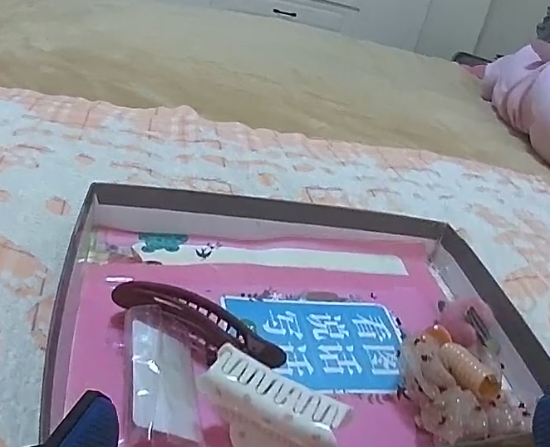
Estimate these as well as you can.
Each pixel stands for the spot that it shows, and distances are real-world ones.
- distance between the spot at 370,213 and the spot at 272,366: 193 mm
- farther object (the spot at 410,327 | the spot at 370,213): the spot at 370,213
- distance from camera to the spot at 53,351: 229 mm
- extra depth of the spot at 219,31 over the spot at 272,366: 937 mm
- the spot at 319,417 z-depth: 226 mm
- the spot at 246,120 camera range: 665 mm
